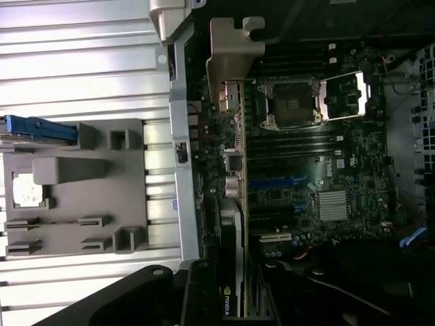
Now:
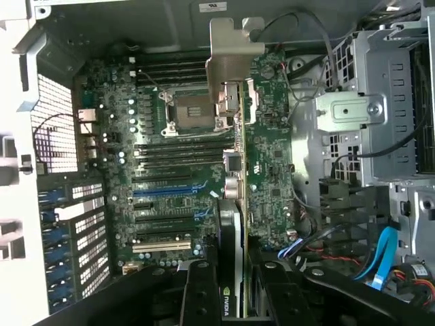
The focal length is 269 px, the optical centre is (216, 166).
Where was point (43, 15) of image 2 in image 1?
[199, 5]
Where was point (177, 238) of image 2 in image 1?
[277, 230]
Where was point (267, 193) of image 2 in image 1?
[362, 185]
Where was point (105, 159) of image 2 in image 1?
[206, 152]
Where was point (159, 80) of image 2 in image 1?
[258, 73]
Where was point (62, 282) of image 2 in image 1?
hidden
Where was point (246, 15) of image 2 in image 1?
[369, 7]
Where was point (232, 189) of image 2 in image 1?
moved
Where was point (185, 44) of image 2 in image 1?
[289, 37]
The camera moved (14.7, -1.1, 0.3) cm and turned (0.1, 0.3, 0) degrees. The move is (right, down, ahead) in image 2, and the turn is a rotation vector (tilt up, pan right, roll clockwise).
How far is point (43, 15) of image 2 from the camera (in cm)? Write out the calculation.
Match in image 1: (199, 5)
Lens distortion: small
Corrected for the turn = (199, 5) rotated by (-0.1, -0.3, 0) degrees = (198, 6)
Shift in x = 198 - 43 = 155 px
Pixels from centre = 198 - 216 = -18 px
Depth = (focal length * move right - pixels from centre * move ahead) / shift = (269 * 14.7 - (-18) * 0.3) / 155 = (3954.3 - (-5.4)) / 155 = 3959.7 / 155 = 25.5 cm
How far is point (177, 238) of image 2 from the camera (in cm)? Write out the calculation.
Match in image 1: (277, 230)
Lens distortion: small
Corrected for the turn = (277, 230) rotated by (-0.1, -0.3, 0) degrees = (276, 230)
Shift in x = 276 - 177 = 99 px
Pixels from centre = 276 - 216 = 60 px
Depth = (focal length * move right - pixels from centre * move ahead) / shift = (269 * 14.7 - 60 * 0.3) / 99 = (3954.3 - 18) / 99 = 3936.3 / 99 = 39.8 cm
